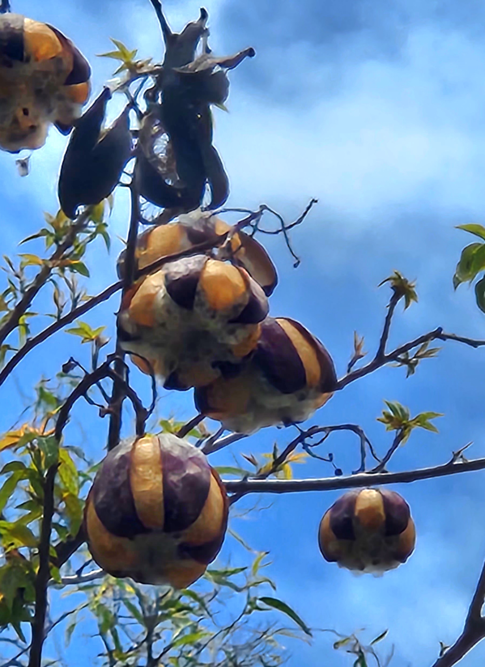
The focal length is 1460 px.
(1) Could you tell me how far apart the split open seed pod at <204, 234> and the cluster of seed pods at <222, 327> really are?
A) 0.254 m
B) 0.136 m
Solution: B
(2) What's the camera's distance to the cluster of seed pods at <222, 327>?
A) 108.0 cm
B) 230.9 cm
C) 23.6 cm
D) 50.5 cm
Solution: A
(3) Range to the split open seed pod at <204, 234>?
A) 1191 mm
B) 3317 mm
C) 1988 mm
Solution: A
